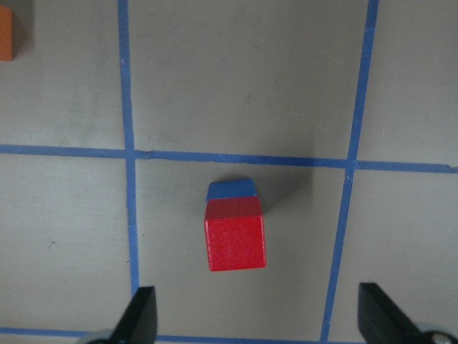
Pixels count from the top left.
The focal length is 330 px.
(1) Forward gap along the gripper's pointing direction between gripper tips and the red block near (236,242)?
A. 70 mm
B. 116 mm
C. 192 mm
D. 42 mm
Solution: B.
